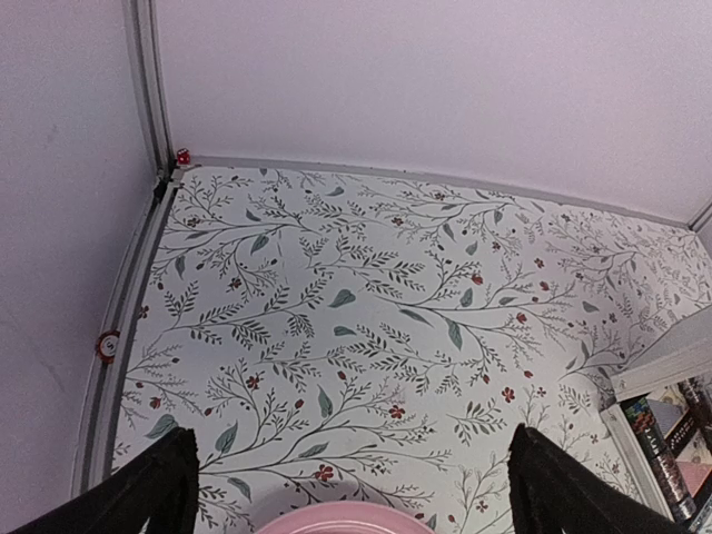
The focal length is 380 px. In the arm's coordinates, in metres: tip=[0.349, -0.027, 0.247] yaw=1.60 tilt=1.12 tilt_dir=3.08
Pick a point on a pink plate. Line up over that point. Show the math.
Pink plate: pixel (345, 516)
Spot straight below the gripper: (305, 494)
Offset right in the picture ≈ 0.031 m
Offset up in the picture ≈ -0.019 m
Picture right, in the arm's axes = (cos(yaw), sin(yaw)) = (cos(1.60), sin(1.60)) = (-0.029, 1.000)
Picture up, in the arm's axes = (-sin(yaw), cos(yaw)) = (-1.000, -0.029)
Move = offset right * picture right + offset up * picture up = 0.031 * (-0.029, 1.000) + (-0.019) * (-1.000, -0.029) = (0.018, 0.032) m
Goal = tip + move = (0.349, -0.027) + (0.018, 0.032) = (0.367, 0.005) m
Distance to move = sqrt(0.018^2 + 0.032^2) = 0.037 m
Already lined up (within 0.02 m)? 0.037 >= 0.02, so no
